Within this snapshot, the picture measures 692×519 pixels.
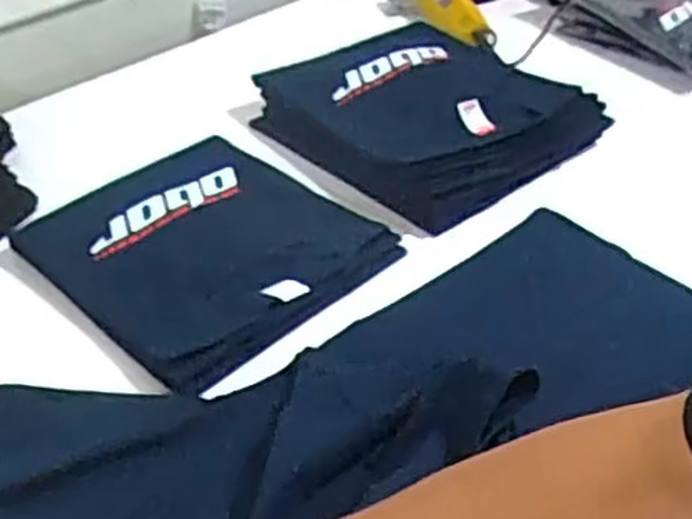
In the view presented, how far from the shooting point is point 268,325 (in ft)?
2.820

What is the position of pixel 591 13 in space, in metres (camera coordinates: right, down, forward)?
(0.368, -0.369, 1.323)

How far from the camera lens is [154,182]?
1030 millimetres

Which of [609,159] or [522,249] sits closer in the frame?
[522,249]

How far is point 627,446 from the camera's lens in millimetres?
405

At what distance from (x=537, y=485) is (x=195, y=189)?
0.676 meters

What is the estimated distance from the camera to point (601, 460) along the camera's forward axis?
1.338 feet

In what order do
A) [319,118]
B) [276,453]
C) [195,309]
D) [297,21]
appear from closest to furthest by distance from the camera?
1. [276,453]
2. [195,309]
3. [319,118]
4. [297,21]

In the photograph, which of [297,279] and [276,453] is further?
[297,279]

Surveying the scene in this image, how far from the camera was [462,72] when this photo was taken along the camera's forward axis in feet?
3.844

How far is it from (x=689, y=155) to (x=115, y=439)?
86.3 cm

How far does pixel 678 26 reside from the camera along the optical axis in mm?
1249

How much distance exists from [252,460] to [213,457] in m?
0.032

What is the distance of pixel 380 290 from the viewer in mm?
933

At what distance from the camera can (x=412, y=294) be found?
0.920 m

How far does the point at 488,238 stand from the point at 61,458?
0.506 metres

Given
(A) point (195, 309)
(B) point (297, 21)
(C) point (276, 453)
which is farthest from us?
(B) point (297, 21)

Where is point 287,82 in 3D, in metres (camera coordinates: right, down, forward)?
(-0.078, -0.239, 1.203)

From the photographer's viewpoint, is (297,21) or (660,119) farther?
(297,21)

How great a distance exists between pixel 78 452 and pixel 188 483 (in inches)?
3.89

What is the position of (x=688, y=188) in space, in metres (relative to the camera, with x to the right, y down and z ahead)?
(0.479, -0.099, 1.232)

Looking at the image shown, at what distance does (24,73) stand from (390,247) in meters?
0.868

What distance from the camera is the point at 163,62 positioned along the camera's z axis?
4.100ft
